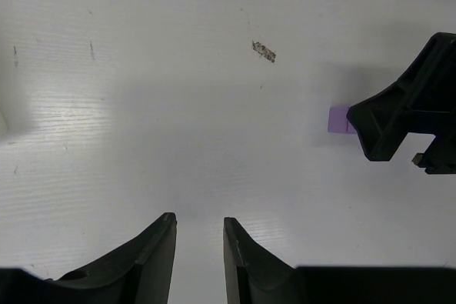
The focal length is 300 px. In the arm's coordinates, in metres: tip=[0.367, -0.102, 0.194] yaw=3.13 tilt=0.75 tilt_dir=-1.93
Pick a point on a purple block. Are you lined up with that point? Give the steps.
Purple block: pixel (338, 125)
Where the gripper would land if lowered vertically: (154, 172)
Offset right in the image: about 0.211 m
Offset up in the image: about 0.051 m
Image right, in the arm's axes = (cos(yaw), sin(yaw)) = (cos(3.13), sin(3.13)) = (-1.000, 0.012)
Image up, in the arm's axes = (-sin(yaw), cos(yaw)) = (-0.012, -1.000)
Move = offset right * image right + offset up * image up = 0.211 * (-1.000, 0.012) + 0.051 * (-0.012, -1.000) = (-0.212, -0.048) m
Goal = tip + move = (0.367, -0.102) + (-0.212, -0.048) = (0.155, -0.150) m
Length of the move = sqrt((-0.212)^2 + (-0.048)^2) = 0.217 m
Lined up (within 0.02 m)? 0.217 >= 0.02, so no
